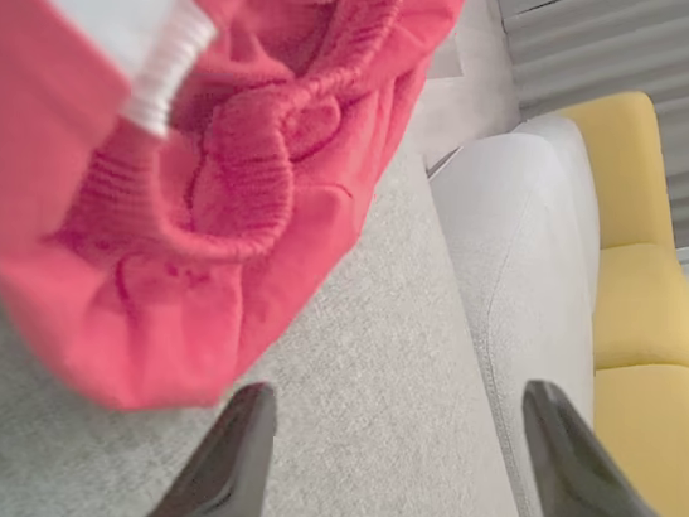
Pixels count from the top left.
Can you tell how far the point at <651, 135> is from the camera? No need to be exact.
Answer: Approximately 272cm.
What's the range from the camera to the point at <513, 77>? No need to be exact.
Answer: Depth: 350cm.
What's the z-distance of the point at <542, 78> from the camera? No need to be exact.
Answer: The camera is 349cm from the point at <542, 78>.
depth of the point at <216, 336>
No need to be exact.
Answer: Roughly 13cm.
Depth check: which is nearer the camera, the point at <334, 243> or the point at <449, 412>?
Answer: That's the point at <334, 243>.
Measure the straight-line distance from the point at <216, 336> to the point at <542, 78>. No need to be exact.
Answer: The distance is about 368cm.
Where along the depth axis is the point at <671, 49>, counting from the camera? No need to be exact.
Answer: I'd say 323cm.
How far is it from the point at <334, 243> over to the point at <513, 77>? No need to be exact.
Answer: Close to 361cm.
